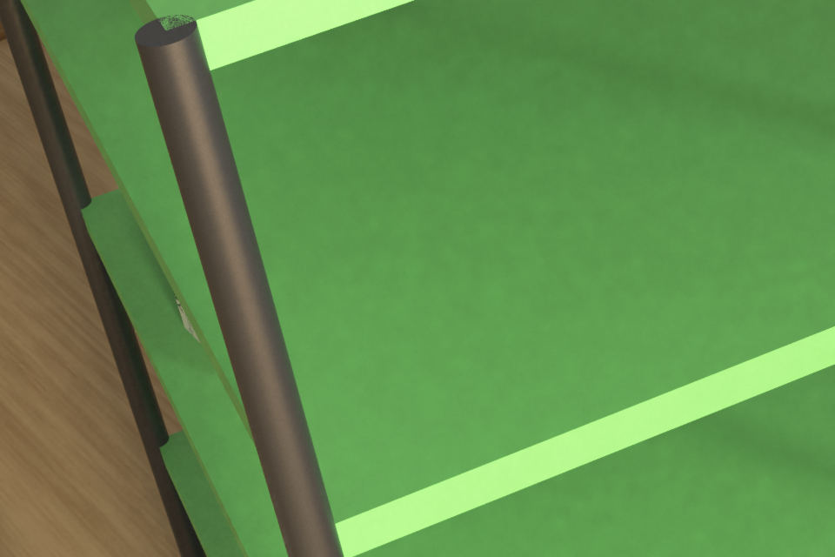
Is it the point at (x=185, y=538) or the point at (x=476, y=556) that's farther from the camera?
Answer:
the point at (x=185, y=538)
Is it the point at (x=212, y=50) or the point at (x=159, y=464) that's farther from the camera?
Answer:
the point at (x=159, y=464)
Is it the point at (x=46, y=526) or the point at (x=198, y=542) that's farther from the camera?
Answer:
the point at (x=46, y=526)
From the camera's point of view, is the point at (x=152, y=497) more than 0.9 m away?
Answer:
yep
Roughly how far is the point at (x=185, y=538) from the point at (x=46, y=526) in the actual scene?
Answer:
0.206 m
How far apart are the point at (x=476, y=556) and the point at (x=152, y=497) in real space, point to point?
Answer:
0.560 m
